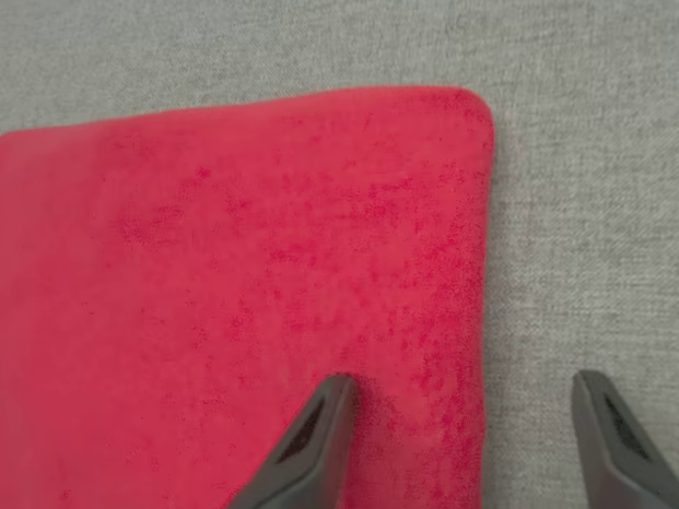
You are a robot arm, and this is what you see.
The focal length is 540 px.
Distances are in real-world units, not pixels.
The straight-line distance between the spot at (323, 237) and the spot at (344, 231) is 0.5 cm.
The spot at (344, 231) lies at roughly 12.0 cm from the camera.
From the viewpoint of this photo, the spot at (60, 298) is 14.7 cm away.
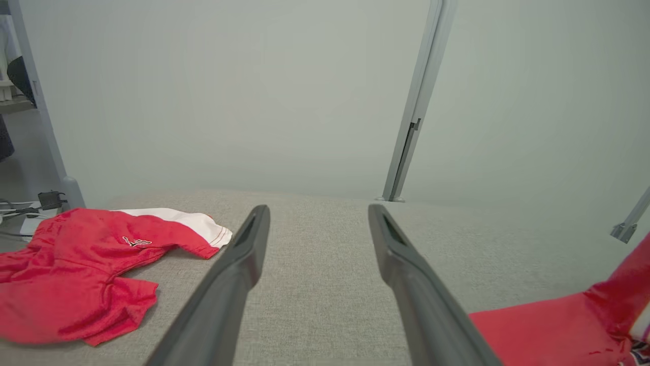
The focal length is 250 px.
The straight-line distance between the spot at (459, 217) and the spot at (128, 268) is 52.1 cm.
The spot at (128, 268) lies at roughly 25.5 cm from the camera.
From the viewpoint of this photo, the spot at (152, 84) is 61.1 cm away.
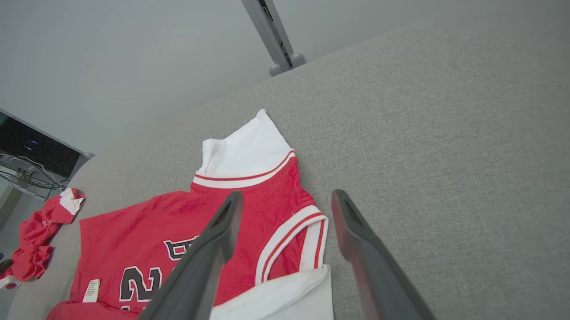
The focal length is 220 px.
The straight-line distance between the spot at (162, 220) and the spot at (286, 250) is 19.1 cm.
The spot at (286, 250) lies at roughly 21.4 cm from the camera.
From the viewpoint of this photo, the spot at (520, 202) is 16.3 cm away.
